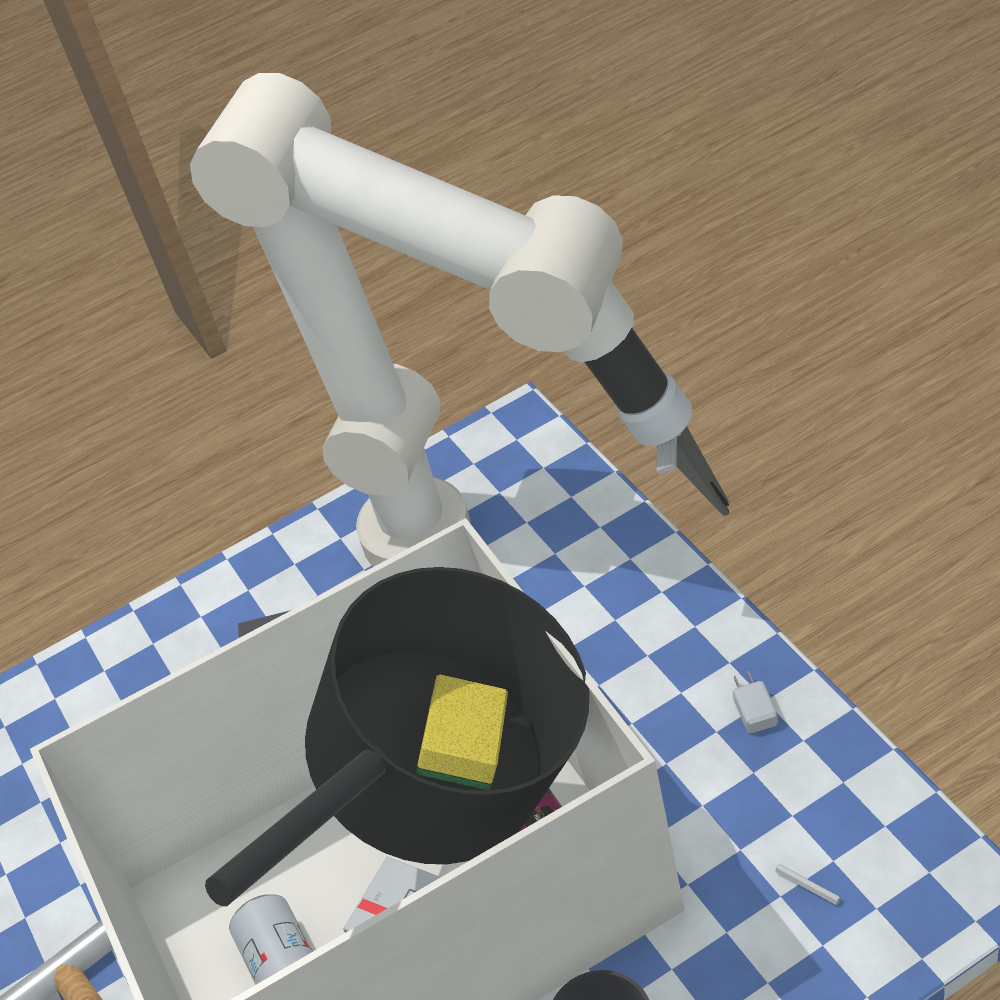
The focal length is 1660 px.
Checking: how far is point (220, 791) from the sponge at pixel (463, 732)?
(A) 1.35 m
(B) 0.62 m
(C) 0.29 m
C
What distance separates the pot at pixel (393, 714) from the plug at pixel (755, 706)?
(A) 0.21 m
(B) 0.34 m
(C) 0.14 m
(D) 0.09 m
B
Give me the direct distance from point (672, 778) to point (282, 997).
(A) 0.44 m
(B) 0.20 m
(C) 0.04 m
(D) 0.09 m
A
